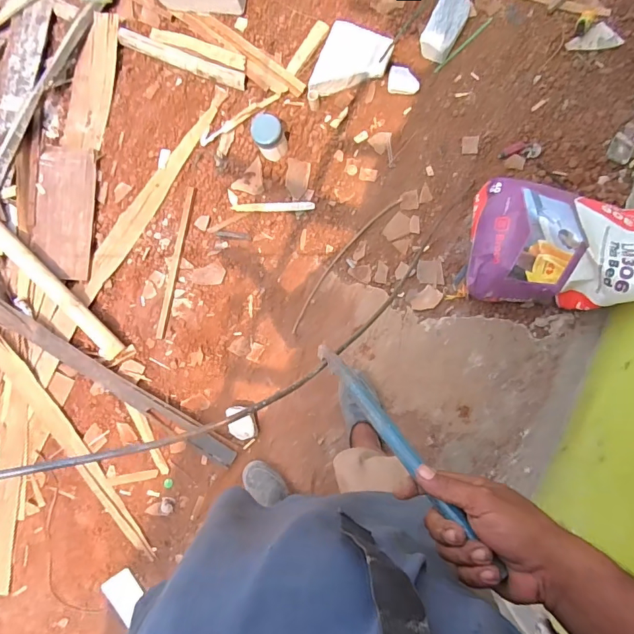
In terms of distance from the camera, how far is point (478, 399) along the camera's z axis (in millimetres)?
1259

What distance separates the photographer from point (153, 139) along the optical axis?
144.2cm

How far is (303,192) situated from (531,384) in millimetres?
890

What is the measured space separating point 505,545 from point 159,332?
1.205 meters

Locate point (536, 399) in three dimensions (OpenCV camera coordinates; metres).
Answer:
(0.620, 0.233, 1.249)

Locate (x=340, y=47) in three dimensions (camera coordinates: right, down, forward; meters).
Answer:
(0.074, -0.831, 1.364)

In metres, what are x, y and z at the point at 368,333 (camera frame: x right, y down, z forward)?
(0.155, 0.049, 1.328)

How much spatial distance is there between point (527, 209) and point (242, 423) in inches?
38.70

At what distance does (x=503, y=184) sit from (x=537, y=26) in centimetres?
61.3

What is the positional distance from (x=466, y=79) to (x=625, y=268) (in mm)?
775

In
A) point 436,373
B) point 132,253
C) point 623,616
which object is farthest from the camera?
point 132,253

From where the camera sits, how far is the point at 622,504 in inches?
34.57

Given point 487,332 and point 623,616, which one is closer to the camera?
point 623,616

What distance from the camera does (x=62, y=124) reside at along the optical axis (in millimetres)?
1465

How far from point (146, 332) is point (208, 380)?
0.826 ft

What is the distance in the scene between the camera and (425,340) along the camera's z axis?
1304mm

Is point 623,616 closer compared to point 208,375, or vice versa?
point 623,616

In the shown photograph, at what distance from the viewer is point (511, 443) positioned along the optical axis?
124.5 cm

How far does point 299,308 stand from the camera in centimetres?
135.8

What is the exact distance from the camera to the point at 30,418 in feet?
4.436

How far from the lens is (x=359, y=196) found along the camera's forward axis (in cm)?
138.8

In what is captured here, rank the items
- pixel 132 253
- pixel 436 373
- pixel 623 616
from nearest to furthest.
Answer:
pixel 623 616 < pixel 436 373 < pixel 132 253

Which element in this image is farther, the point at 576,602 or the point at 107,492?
the point at 107,492
